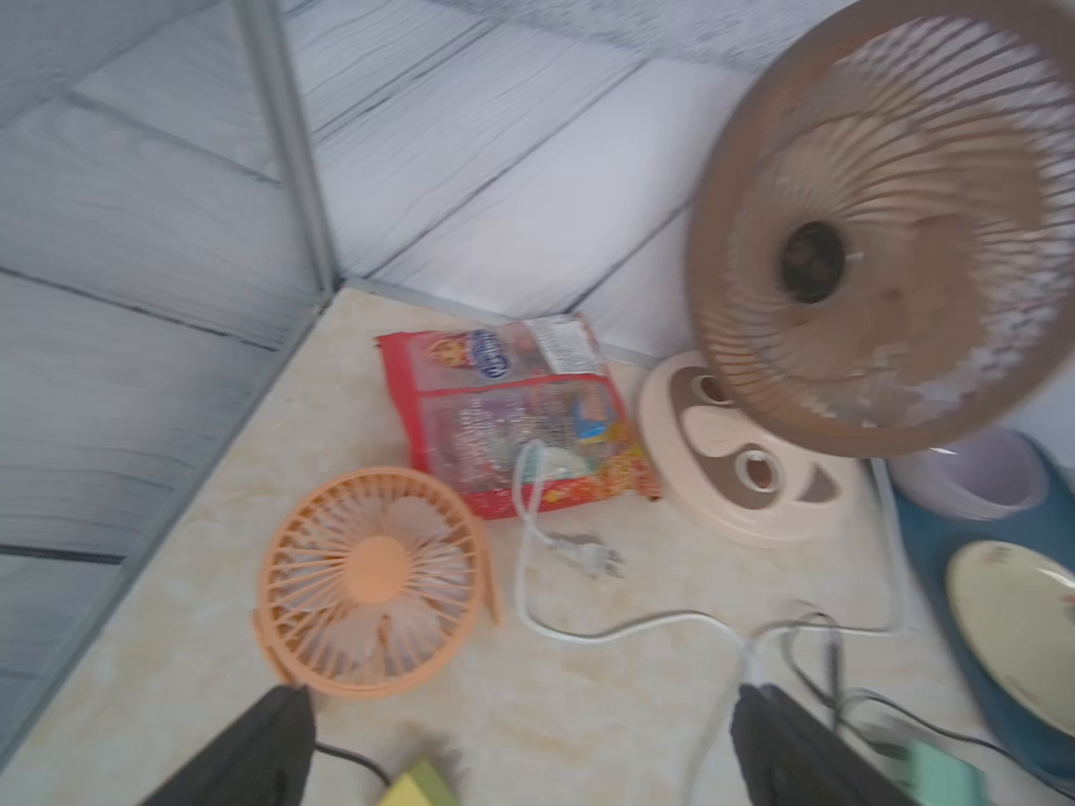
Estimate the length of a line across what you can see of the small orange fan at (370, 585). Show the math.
Physical size ≈ 12.4 cm
Edge pixels: (302, 500), (438, 670)
Size in pixels = √((438 − 302)² + (670 − 500)²) = 218 px
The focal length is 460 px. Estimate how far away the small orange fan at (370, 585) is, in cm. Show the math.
Distance = focal length × physical size ÷ size in pixels = 460 × 12.4 ÷ 218 = 26.2 cm
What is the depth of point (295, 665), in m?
0.24
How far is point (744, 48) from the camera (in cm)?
34.6
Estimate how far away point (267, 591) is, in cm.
25.7
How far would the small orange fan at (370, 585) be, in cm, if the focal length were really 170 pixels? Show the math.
Distance = focal length × physical size ÷ size in pixels = 170 × 12.4 ÷ 218 = 9.7 cm
